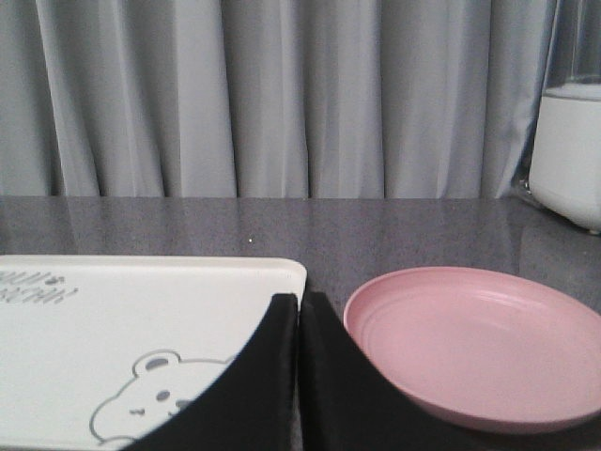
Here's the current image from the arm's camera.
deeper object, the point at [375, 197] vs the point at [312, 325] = The point at [375, 197].
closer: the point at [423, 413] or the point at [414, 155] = The point at [423, 413].
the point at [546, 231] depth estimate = 0.615m.
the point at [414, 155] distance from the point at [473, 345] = 0.458m.
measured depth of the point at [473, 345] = 0.366m.
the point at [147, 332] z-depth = 0.401m.
